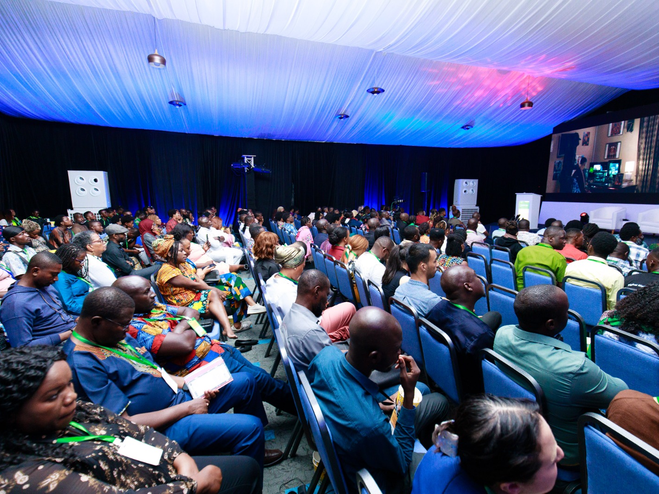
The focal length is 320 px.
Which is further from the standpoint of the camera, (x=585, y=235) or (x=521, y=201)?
(x=521, y=201)

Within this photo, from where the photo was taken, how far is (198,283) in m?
3.29

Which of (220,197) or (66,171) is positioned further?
(220,197)

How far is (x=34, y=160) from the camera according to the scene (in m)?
10.6

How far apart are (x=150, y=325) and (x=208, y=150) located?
40.9 feet

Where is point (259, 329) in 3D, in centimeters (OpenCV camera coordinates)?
(-89, 105, 414)

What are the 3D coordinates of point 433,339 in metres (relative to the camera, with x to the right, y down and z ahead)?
(0.62, 0.55, 1.91)

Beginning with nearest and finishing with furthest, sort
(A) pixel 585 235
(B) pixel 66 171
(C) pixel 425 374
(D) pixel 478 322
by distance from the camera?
(D) pixel 478 322 < (C) pixel 425 374 < (A) pixel 585 235 < (B) pixel 66 171

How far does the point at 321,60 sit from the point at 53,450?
855 centimetres

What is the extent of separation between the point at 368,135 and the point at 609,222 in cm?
881

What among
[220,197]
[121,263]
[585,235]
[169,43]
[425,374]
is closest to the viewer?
[425,374]

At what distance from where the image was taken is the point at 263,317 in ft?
14.4

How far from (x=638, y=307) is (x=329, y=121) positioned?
11161 mm

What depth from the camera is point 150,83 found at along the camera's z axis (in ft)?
27.0

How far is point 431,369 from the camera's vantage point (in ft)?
6.92

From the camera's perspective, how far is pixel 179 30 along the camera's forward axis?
20.9 feet

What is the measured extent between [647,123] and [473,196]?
7.97 m

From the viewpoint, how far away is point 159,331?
86.4 inches

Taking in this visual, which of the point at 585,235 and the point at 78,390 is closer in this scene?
the point at 78,390

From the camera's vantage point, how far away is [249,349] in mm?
3557

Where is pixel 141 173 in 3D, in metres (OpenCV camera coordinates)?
(-6.96, -2.73, 12.24)

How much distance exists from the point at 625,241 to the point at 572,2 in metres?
3.51

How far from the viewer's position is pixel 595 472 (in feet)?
3.52
